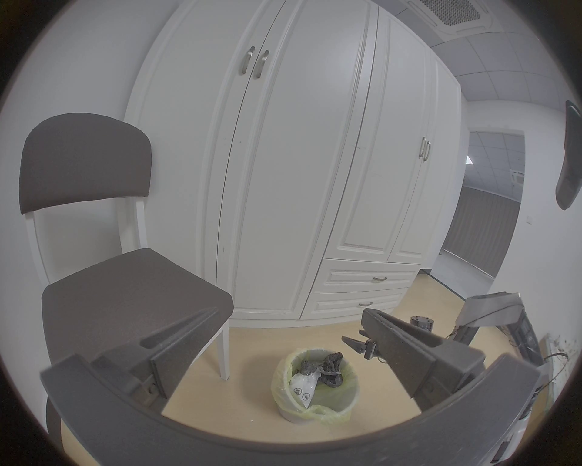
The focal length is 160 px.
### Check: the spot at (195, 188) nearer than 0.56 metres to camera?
Yes

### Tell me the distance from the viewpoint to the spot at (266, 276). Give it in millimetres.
596 millimetres from the camera.

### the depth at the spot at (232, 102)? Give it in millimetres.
About 358 millimetres from the camera.

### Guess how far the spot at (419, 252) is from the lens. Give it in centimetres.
80.0 centimetres or so.

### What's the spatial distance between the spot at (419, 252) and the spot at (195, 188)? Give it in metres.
About 1.173 metres, straight-line.

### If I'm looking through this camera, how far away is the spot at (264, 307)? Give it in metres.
0.656 metres.

